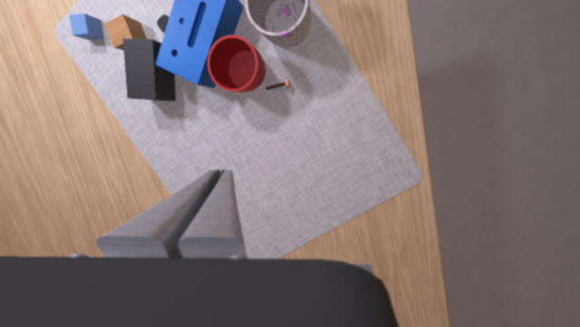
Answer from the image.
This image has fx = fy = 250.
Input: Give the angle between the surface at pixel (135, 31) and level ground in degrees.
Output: 90
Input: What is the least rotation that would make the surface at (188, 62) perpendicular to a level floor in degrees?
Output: 90
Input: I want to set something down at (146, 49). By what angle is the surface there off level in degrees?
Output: 0
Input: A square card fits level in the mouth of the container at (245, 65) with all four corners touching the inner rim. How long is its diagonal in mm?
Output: 64
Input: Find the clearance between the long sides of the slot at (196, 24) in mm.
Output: 10
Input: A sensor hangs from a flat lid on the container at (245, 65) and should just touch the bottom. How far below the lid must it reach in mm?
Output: 55
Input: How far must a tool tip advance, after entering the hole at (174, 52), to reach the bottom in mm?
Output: 10
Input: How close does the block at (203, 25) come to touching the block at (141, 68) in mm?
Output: 6
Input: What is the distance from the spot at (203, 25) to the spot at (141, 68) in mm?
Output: 113
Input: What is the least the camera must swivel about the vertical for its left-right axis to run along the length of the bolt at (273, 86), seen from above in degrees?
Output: 12
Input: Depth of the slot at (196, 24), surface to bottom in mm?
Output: 8
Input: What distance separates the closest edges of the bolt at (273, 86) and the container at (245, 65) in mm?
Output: 8
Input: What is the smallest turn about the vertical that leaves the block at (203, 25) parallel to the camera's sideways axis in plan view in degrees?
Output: 65
